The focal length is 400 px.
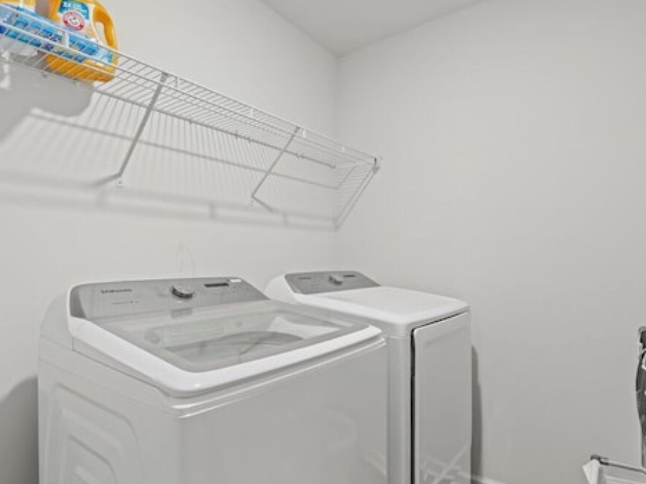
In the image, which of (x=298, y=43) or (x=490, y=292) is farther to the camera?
(x=298, y=43)

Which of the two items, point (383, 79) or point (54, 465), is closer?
point (54, 465)

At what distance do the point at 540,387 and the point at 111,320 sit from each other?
1972 mm

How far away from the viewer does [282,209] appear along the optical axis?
7.71ft

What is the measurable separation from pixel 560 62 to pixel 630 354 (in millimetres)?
1432

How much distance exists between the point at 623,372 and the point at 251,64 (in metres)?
2.37

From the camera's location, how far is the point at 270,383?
930 millimetres

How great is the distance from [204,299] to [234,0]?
1.56 metres

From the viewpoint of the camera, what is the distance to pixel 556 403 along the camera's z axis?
192 cm

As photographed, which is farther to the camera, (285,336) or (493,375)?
(493,375)

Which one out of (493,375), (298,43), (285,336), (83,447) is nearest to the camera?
(83,447)

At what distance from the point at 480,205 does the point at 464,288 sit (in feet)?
1.56

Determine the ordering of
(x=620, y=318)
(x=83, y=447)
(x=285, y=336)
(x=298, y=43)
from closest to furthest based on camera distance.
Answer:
1. (x=83, y=447)
2. (x=285, y=336)
3. (x=620, y=318)
4. (x=298, y=43)

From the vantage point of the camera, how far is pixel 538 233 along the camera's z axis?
2.00 m

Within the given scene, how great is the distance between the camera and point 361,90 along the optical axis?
274cm

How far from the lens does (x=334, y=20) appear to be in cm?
245

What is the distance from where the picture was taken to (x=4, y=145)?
4.33 ft

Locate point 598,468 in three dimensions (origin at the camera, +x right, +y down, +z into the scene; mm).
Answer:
(1054, 866, 1454)

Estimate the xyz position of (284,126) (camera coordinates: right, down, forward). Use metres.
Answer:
(-0.21, -0.64, 2.27)

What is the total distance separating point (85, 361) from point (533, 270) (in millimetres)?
1961

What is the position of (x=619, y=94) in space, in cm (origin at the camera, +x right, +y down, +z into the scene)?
(136, -67, 181)

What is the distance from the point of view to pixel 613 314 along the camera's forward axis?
1792 millimetres

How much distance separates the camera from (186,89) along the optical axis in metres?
1.74
